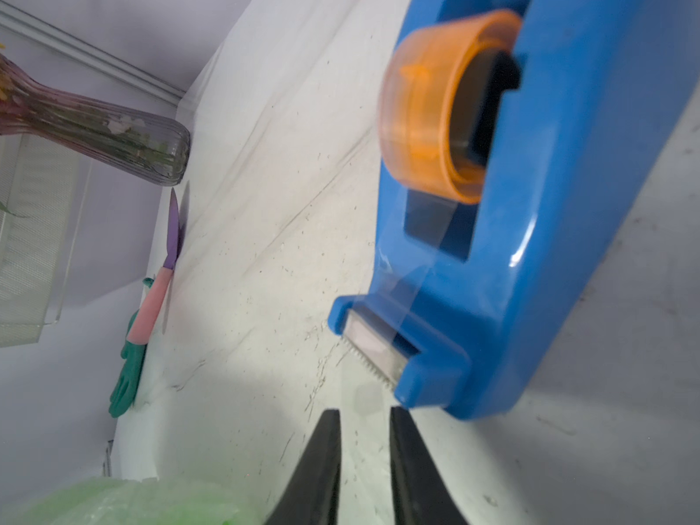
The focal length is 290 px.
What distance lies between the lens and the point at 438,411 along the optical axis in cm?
10.8

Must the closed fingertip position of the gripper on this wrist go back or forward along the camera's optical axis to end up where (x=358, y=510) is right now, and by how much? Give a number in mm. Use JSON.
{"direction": "forward", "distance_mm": 33}

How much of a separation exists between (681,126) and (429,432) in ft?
0.364

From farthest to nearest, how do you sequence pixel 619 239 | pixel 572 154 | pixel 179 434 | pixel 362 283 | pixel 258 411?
pixel 179 434 > pixel 258 411 > pixel 362 283 > pixel 619 239 > pixel 572 154

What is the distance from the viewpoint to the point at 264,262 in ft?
0.745

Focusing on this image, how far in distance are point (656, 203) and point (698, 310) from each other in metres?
0.024

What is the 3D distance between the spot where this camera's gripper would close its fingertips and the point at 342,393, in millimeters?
51

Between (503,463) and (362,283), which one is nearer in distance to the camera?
(503,463)

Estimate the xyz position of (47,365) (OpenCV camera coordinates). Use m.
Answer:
(-0.588, 0.186, 0.599)

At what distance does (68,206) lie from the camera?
512mm

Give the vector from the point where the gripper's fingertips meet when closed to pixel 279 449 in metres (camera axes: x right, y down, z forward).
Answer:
(-0.046, 0.054, 0.082)

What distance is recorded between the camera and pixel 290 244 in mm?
201

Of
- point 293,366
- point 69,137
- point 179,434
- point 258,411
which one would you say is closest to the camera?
point 293,366

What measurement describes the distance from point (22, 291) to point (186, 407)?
37.4 centimetres

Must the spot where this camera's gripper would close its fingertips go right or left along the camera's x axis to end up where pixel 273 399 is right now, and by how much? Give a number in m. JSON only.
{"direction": "left", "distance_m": 0.053}

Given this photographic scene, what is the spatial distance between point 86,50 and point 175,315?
0.540 m

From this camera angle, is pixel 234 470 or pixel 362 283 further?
pixel 234 470

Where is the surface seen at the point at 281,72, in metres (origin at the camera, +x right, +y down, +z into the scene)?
(-0.059, -0.153, 0.255)

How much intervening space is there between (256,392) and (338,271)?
0.109 metres

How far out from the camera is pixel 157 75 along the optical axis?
2.057 feet

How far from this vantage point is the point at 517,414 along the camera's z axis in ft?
0.290

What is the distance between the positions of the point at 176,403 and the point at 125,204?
0.484m

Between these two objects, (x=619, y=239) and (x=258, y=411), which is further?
(x=258, y=411)

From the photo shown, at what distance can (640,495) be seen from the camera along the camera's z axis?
67 millimetres

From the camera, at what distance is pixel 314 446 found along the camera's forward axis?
0.252 feet

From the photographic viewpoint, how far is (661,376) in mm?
66

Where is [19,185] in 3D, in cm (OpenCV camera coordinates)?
(-47.5, -10.4, 44.1)
